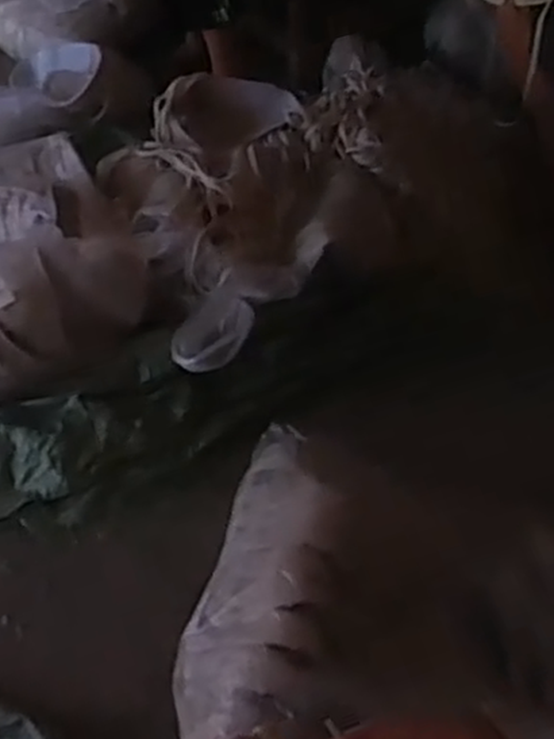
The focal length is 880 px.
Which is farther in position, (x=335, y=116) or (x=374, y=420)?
(x=335, y=116)

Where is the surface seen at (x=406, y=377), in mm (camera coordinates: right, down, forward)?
(182, 10, 1255)

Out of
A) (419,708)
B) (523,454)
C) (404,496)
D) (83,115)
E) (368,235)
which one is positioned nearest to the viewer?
(419,708)

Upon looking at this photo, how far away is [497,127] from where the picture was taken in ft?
4.922

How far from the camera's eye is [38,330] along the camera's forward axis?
1.141 metres

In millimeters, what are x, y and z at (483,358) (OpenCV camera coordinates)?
(284, -16, 1225)

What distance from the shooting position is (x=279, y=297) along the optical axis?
125.1 centimetres

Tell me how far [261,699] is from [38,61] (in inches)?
61.06

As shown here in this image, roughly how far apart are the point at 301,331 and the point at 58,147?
484mm

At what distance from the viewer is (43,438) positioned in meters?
1.162

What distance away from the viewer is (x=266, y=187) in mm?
1351

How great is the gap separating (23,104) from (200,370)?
0.892 metres

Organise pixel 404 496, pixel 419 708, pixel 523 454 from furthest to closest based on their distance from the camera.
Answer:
pixel 523 454 > pixel 404 496 > pixel 419 708

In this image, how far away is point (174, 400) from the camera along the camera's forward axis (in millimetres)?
1215

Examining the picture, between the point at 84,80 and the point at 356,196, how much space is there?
0.789 meters

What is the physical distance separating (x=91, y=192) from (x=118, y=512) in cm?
51.1

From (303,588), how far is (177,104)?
3.027ft

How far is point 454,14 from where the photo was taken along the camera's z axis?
187.8cm

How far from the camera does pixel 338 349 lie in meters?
1.290

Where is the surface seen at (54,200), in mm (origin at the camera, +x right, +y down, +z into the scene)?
(-318, -241, 1241)

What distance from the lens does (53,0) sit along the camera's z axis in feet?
6.205

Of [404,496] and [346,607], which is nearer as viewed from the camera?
[346,607]

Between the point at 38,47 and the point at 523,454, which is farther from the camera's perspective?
the point at 38,47
